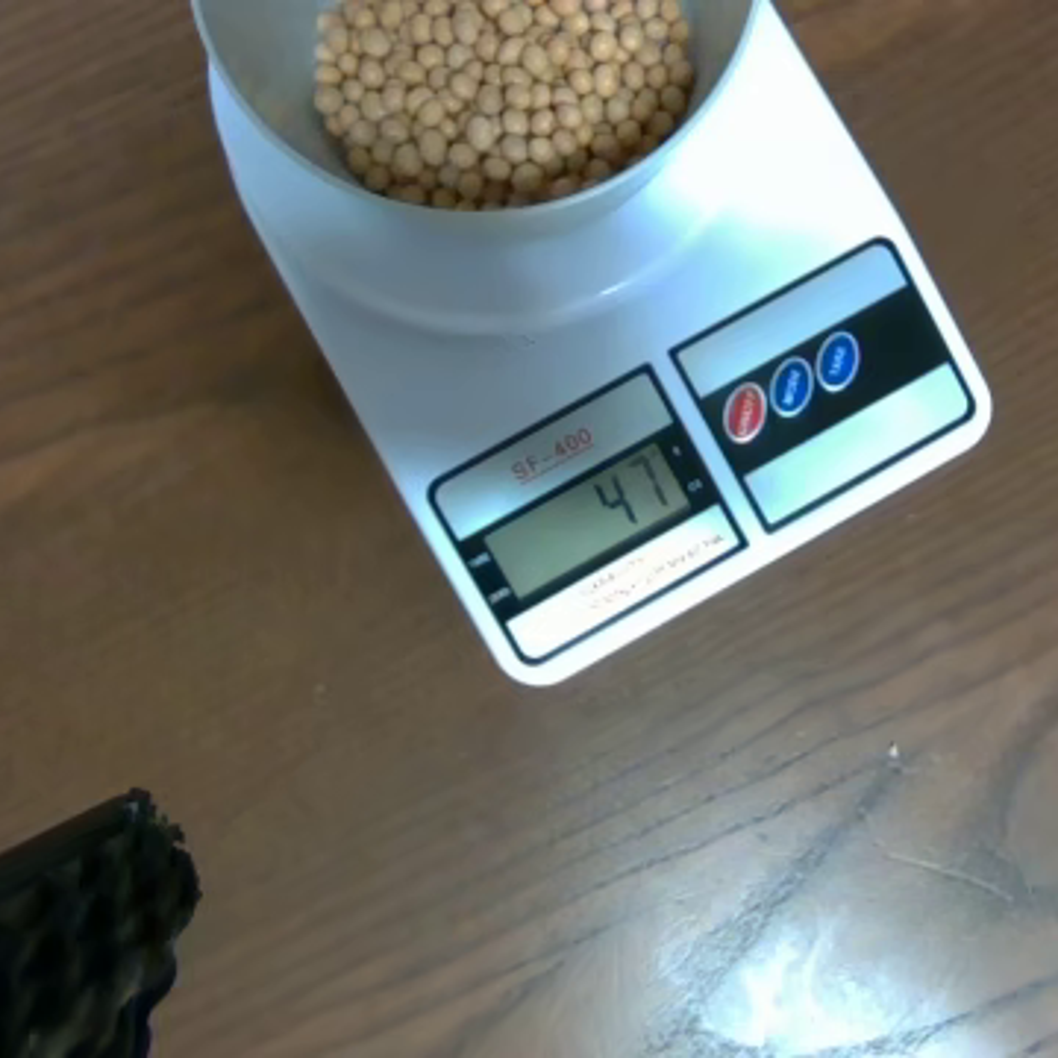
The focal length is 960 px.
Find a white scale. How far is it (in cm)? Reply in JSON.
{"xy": [841, 216], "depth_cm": 25.5}
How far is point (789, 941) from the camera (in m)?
0.261
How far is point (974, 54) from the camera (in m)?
0.282
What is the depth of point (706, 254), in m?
0.252
